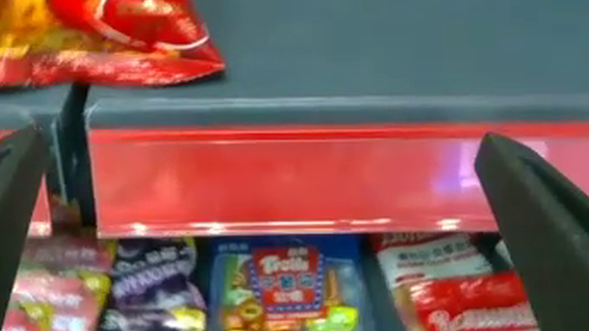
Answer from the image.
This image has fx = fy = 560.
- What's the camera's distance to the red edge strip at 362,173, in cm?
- 18.7 centimeters
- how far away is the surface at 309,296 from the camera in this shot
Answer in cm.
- 49.5 centimeters
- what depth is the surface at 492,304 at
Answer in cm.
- 50.6 centimeters
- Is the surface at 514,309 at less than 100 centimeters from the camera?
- yes
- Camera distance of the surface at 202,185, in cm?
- 18.3 centimeters
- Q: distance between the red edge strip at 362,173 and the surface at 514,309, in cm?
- 37.8 centimeters
